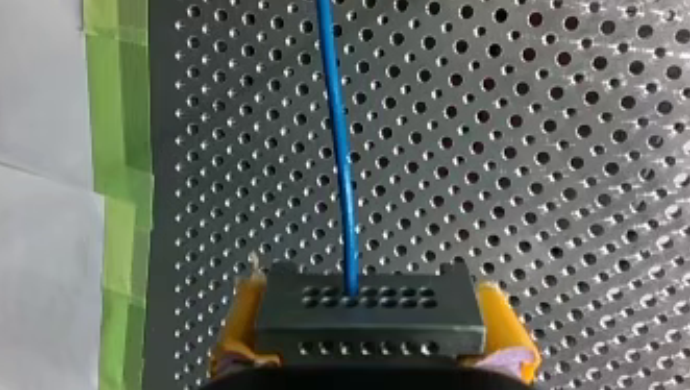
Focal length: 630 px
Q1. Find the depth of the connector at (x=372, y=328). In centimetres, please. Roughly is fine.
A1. 11

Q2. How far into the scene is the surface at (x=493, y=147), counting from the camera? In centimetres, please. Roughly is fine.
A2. 39

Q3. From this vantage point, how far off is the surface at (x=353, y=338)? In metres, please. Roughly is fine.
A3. 0.11

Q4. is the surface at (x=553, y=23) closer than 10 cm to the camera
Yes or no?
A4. No

